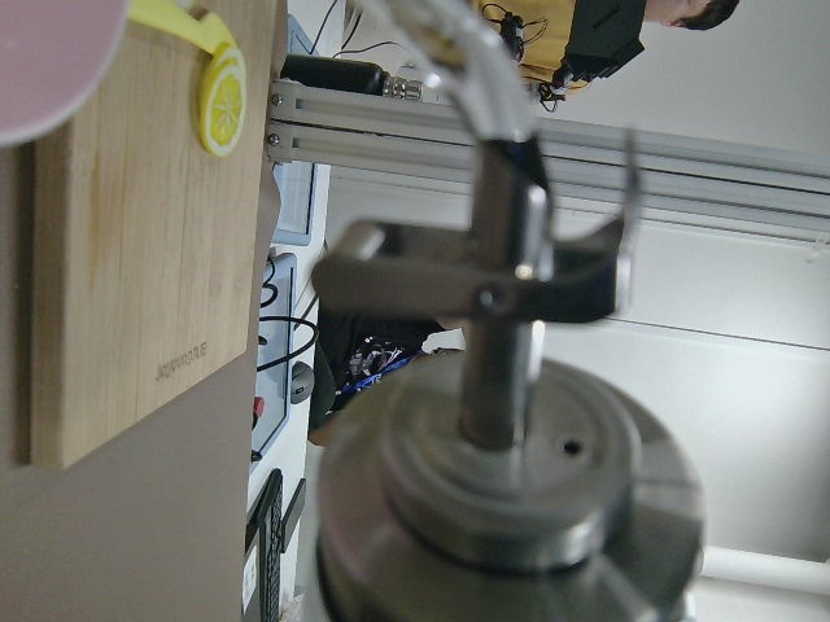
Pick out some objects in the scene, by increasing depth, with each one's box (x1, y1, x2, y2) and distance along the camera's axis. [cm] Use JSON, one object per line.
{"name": "wooden cutting board", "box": [31, 0, 275, 466], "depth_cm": 32.3}
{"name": "yellow lemon slice utensil", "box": [130, 0, 246, 157], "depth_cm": 37.0}
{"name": "black bottle", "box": [280, 54, 421, 100], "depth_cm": 60.6}
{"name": "computer mouse", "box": [290, 362, 315, 404], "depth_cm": 115.7}

